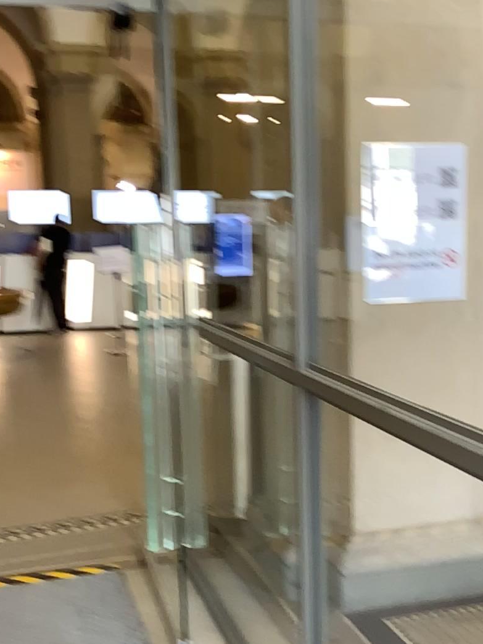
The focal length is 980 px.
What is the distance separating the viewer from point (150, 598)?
377 centimetres

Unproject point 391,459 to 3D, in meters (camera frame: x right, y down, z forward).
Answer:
(0.60, 0.56, 3.92)

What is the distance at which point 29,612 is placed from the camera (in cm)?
392

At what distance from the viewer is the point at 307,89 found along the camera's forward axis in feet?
12.4

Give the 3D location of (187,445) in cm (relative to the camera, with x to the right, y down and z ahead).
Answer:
(-19, 44, 351)

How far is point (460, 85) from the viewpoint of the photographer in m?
3.87

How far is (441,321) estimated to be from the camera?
12.9 ft

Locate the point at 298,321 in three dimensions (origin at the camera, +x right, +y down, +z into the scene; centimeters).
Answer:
(15, 0, 261)

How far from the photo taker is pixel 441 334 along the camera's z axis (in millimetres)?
3934

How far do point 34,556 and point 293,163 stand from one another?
2.27m

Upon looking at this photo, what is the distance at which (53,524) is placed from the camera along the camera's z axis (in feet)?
16.0

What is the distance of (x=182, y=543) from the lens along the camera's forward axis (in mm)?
3490

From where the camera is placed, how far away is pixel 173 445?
3.50 metres
